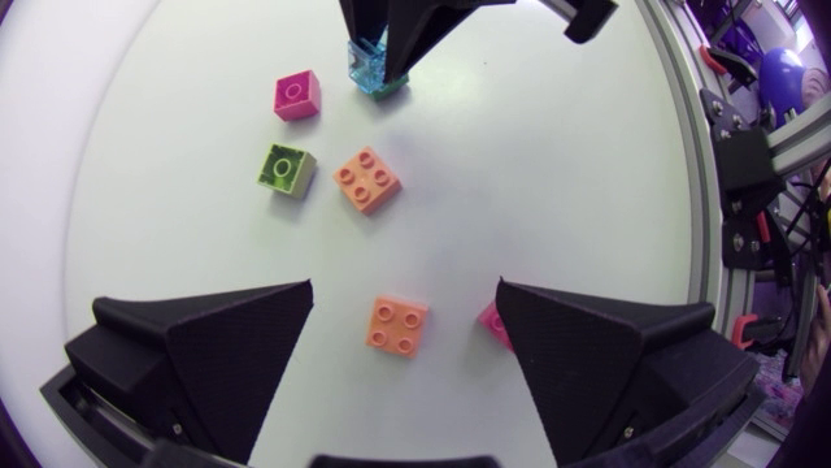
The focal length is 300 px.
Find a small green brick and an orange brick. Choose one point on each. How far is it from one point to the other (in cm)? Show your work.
Small green brick: at (290, 163), depth ≈ 19.2 cm
Orange brick: at (368, 181), depth ≈ 18.1 cm
Difference in the image plane ≈ 5.8 cm
Depth difference = 19.2 − 18.1 = 1.1 cm
Total distance = √(difference in the image plane² + depth difference²) = √(5.8² + 1.1²) = 5.9 cm
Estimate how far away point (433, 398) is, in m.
0.17
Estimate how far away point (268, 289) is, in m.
0.09
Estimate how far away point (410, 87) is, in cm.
21.1
